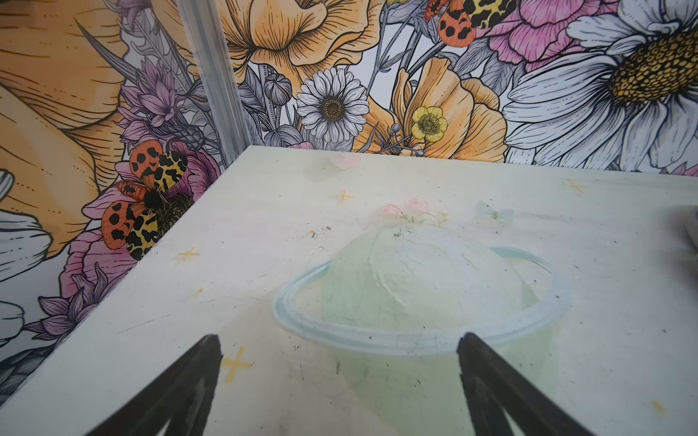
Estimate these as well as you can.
Q: How much distance separates the camera from pixel [309, 342]? No need to be exact.
A: The z-distance from the camera to pixel [309, 342] is 20 cm.
Q: Could you check if pixel [444, 387] is closer to the camera than 30 cm?
A: Yes
Q: What's the depth to pixel [120, 143]? No need to be exact.
A: In this image, the depth of pixel [120, 143] is roughly 29 cm.
Q: Which is nearer to us in this shot, pixel [455, 329] or pixel [160, 221]?
A: Of pixel [455, 329] and pixel [160, 221], the shallower in depth is pixel [455, 329].
Q: If you stretched a string from pixel [602, 77] straight to pixel [309, 342], how long would it be? No need to be exact.
A: The actual distance between pixel [602, 77] and pixel [309, 342] is close to 49 cm.
